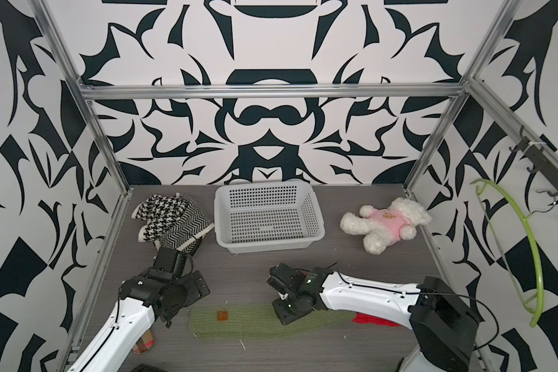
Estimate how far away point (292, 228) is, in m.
1.09
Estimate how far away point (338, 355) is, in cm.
82.1
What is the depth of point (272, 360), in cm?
82.1
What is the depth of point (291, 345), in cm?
84.3
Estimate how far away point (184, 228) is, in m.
0.99
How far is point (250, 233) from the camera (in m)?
1.07
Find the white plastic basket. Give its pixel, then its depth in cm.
(248, 219), 111.3 cm
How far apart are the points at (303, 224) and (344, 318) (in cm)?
35.4
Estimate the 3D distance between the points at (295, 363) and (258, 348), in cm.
10.6
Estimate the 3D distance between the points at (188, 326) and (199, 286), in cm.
18.3
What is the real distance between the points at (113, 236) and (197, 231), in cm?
33.9
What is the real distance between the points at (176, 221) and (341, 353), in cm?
62.4
